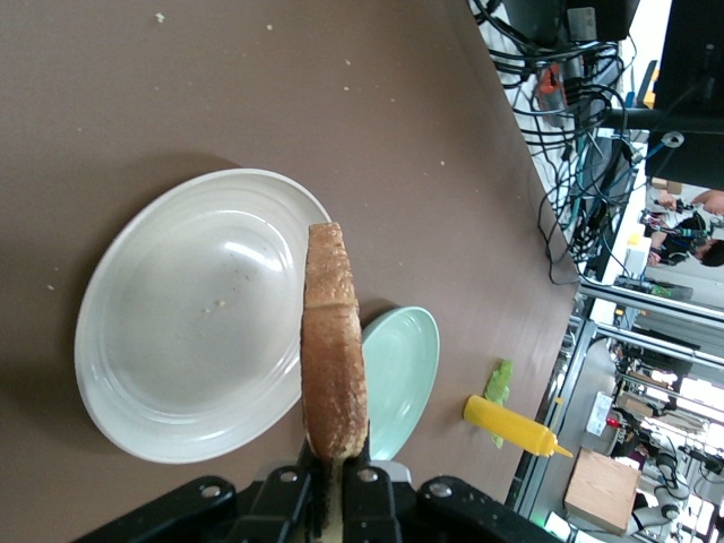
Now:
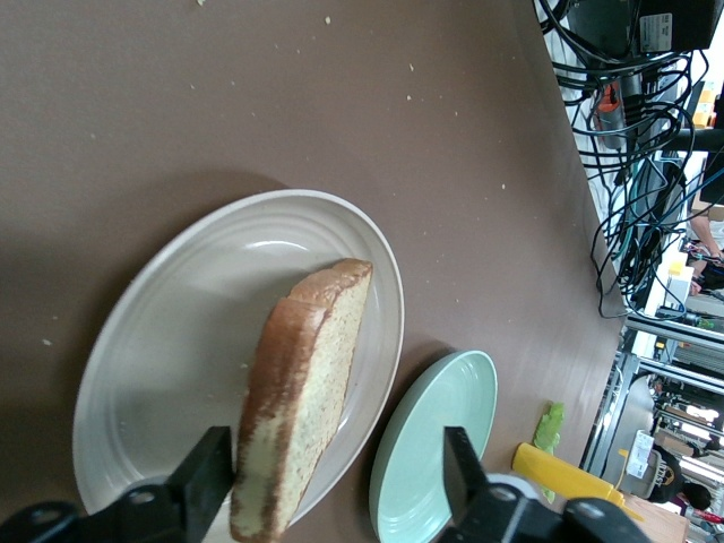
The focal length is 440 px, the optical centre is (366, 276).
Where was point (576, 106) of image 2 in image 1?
[516, 89]
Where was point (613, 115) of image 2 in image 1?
[554, 97]
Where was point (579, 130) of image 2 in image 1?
[521, 111]
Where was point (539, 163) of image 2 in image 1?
[478, 141]
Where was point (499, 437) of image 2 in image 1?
[448, 388]
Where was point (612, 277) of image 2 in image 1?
[563, 246]
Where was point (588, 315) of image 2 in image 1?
[538, 280]
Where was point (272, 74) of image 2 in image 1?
[222, 74]
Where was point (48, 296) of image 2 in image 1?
[50, 252]
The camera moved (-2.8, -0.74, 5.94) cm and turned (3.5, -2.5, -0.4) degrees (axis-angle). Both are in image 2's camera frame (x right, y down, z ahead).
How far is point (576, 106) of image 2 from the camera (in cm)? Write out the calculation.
Same point in image 1: (516, 89)
Lens distortion: small
Without the rotation = (516, 89) rotated by (-3.5, 2.5, 0.4) degrees = (535, 118)
Parallax in x = 535 − 576 = -41 px
Pixels from centre = 535 − 366 = 169 px
Depth = (focal length × move right − pixels from centre × move ahead) ÷ parallax = (440 × (-2.8) − 169 × 5.94) ÷ (-41) = (-1232 − 1003.86) ÷ (-41) = -2235.86 ÷ (-41) = 54.5 cm
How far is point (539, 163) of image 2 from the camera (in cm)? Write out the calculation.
Same point in image 1: (478, 141)
Lens distortion: small
Without the rotation = (478, 141) rotated by (-3.5, 2.5, 0.4) degrees = (497, 169)
Parallax in x = 497 − 539 = -42 px
Pixels from centre = 497 − 366 = 131 px
Depth = (focal length × move right − pixels from centre × move ahead) ÷ parallax = (440 × (-2.8) − 131 × 5.94) ÷ (-42) = (-1232 − 778.14) ÷ (-42) = -2010.14 ÷ (-42) = 47.9 cm
